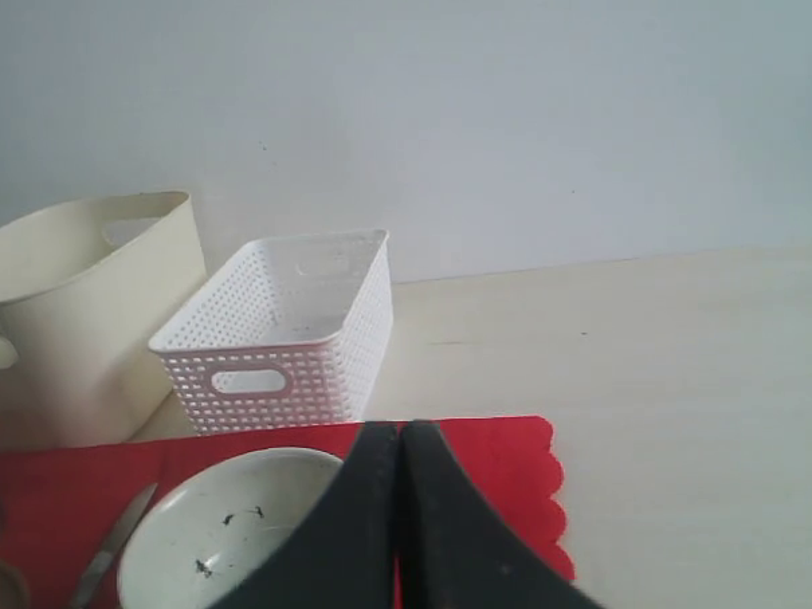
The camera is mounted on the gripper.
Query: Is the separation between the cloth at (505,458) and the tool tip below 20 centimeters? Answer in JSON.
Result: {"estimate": false}
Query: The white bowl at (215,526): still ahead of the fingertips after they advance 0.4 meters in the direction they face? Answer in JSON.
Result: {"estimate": false}
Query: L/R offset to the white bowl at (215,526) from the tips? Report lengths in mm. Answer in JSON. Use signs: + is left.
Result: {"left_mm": 106}
